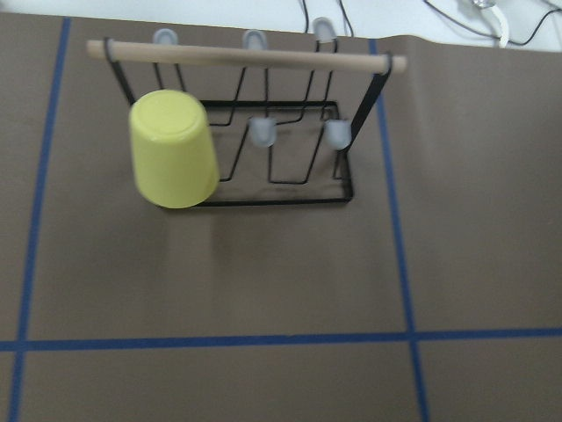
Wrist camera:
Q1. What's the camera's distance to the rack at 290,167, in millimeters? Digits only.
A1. 505

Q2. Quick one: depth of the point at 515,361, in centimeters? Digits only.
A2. 47.3

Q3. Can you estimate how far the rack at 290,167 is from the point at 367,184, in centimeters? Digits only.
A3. 9.5

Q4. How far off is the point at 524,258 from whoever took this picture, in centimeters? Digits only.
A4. 51.2

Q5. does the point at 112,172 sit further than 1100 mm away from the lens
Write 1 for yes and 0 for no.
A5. 0

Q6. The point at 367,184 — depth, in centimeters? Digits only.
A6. 51.5

